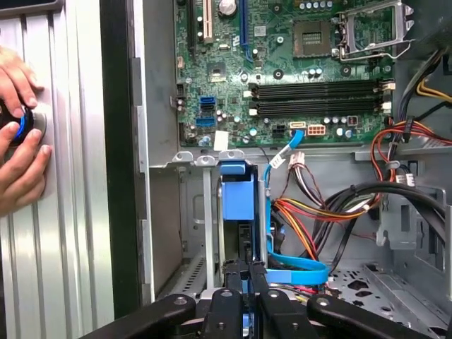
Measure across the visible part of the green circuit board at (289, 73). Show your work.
Physical size ≈ 24.8 cm
Edge pixels: (176, 73), (392, 73)
Apparent size = 392 - 176 = 216 px
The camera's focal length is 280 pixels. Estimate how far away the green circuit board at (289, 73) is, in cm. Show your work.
Distance from the camera = focal length · physical size / apparent size = 280 · 24.8 / 216 = 32.1 cm
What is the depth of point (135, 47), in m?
0.186
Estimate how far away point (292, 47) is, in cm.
32.2
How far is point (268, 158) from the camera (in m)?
0.341
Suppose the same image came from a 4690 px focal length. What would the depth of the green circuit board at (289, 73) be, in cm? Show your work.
Distance from the camera = focal length · physical size / apparent size = 4690 · 24.8 / 216 = 538.5 cm
